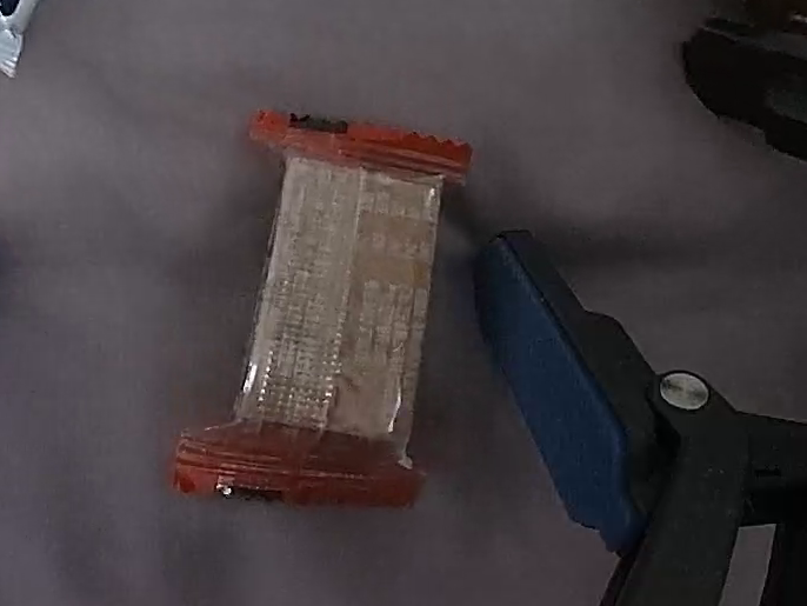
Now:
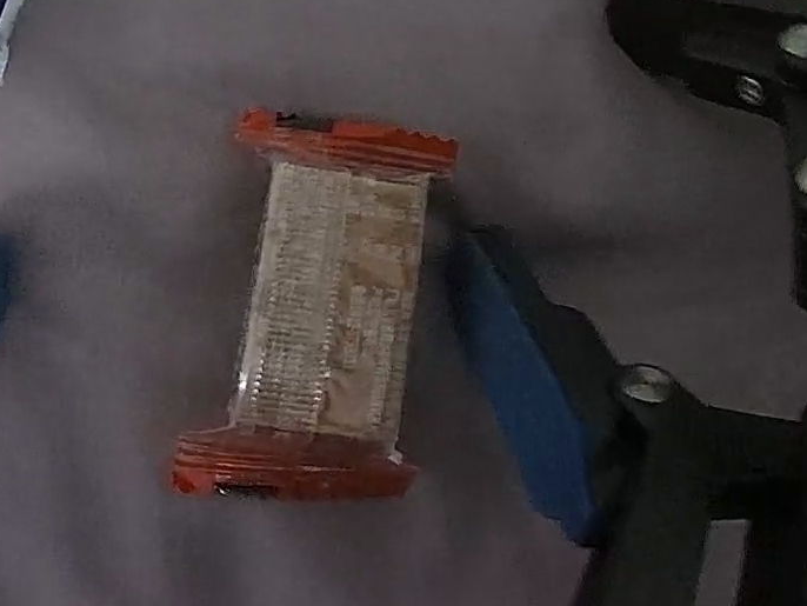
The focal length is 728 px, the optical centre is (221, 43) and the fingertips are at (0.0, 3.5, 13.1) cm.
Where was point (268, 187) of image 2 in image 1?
[281, 181]
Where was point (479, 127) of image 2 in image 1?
[493, 133]
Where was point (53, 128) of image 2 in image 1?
[63, 124]
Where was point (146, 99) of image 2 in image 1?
[158, 98]
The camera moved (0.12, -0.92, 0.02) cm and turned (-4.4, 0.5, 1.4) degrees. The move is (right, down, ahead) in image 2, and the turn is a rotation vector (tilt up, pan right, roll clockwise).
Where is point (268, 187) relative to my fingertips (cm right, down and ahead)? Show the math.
Match in image 1: (281, 181)
Lens distortion: small
Without the rotation = (281, 181) rotated by (4.4, -0.5, -1.4) degrees = (277, 122)
Parallax in y = 122 - 187 = -65 px
Pixels from centre = 122 - 43 = 79 px
Depth = (focal length · move down - pixels from centre · move ahead) / parallax = (728 · (-0.92) - 79 · 0.02) / (-65) = (-669.76 - 1.58) / (-65) = -671.34 / (-65) = 10.3 cm
Right of the camera = (x - centre x) · depth / focal length = (268 - 221) · 10.3 / 728 = 0.7 cm
Down from the camera = (y - centre y) · depth / focal length = (187 - 43) · 10.3 / 728 = 2.0 cm
From the fingertips = (right, down, depth) - fingertips = (0.7, 2.0, 10.3) - (0.0, 3.5, 13.1) = (0.7, -1.5, -2.8) cm
Would closing now pinch that exact spot? no
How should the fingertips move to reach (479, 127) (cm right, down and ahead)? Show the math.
Match in image 1: (493, 133)
Lens distortion: small
Without the rotation = (493, 133) rotated by (4.4, -0.5, -1.4) degrees = (486, 70)
Parallax in y = 70 - 127 = -57 px
Pixels from centre = 70 - 43 = 27 px
Depth = (focal length · move down - pixels from centre · move ahead) / parallax = (728 · (-0.92) - 27 · 0.02) / (-57) = (-669.76 - 0.54) / (-57) = -670.3 / (-57) = 11.8 cm
Right of the camera ≈ 4.4 cm
Down from the camera ≈ 1.4 cm
From the fingertips = (right, down, depth) - fingertips = (4.4, 1.4, 11.8) - (0.0, 3.5, 13.1) = (4.4, -2.1, -1.3) cm
Would closing now pinch that exact spot? no
